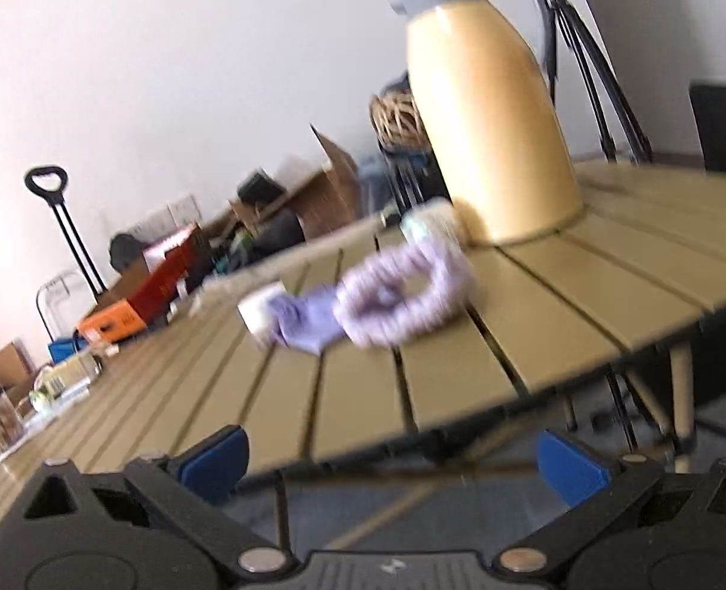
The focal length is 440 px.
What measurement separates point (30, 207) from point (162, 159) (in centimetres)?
58.7

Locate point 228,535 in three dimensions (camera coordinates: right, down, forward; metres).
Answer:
(-0.022, 0.038, 0.061)

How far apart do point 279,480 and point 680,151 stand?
290.6 centimetres

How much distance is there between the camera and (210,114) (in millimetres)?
1214

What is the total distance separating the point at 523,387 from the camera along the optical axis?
21.1cm

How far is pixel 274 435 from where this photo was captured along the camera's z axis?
264 millimetres

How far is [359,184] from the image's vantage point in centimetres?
90.3

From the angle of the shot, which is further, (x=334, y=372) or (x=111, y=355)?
(x=111, y=355)

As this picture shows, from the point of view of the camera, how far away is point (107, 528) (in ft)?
0.184

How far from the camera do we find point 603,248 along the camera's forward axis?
32.8 cm

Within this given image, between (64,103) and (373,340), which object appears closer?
(373,340)

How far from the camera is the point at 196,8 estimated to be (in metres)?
1.107

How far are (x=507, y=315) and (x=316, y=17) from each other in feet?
4.001

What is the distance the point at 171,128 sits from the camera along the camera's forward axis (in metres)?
1.219

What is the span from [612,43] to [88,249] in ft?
10.052

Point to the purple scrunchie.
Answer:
(400, 292)

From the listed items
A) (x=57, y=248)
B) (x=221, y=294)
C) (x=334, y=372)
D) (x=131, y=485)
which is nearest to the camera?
(x=131, y=485)

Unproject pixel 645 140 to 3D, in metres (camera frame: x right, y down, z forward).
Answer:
(0.786, -0.456, 1.020)
